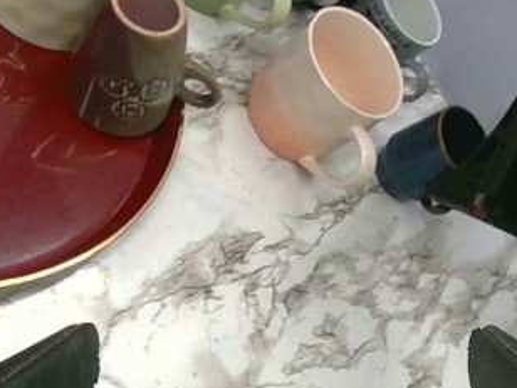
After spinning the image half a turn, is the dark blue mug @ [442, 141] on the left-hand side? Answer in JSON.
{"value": "yes"}
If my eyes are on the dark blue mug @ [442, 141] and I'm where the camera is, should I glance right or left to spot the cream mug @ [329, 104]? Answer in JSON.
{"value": "left"}
